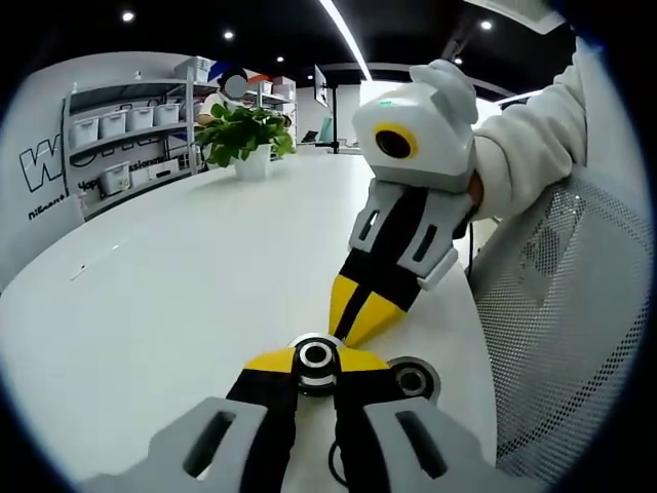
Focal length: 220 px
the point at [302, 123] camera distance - 508.4 cm
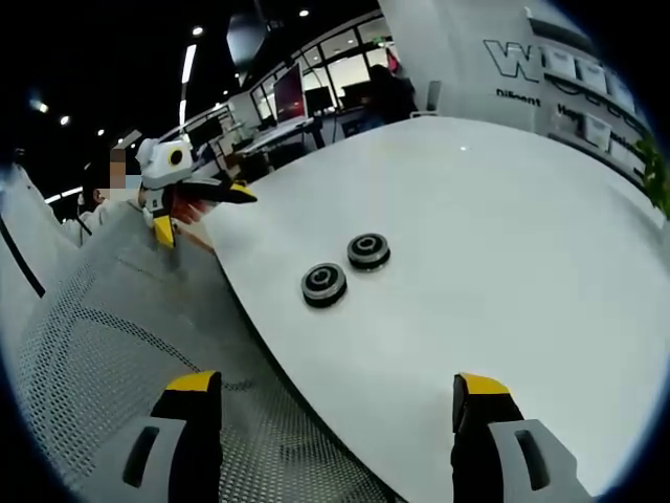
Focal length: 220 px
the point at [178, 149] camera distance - 22.4 cm
